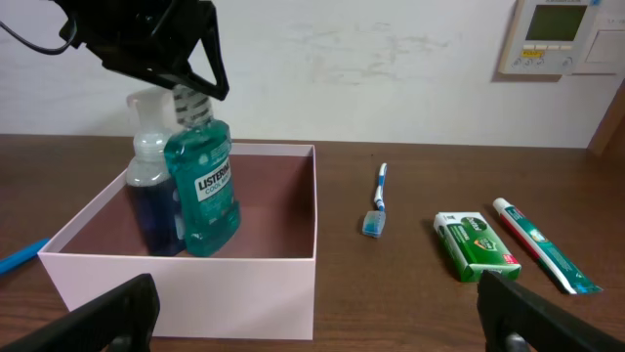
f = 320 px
[request] quick check: the bottle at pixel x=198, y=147 to the left of gripper? Answer yes or no.
[reply] yes
[request] On which side of the toothpaste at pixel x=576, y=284 do the gripper's jaws appear in the photo, left or right?
[reply] left
[request] Does the bottle need to move down or up in the image so that it reaches the toothpaste?
[reply] down
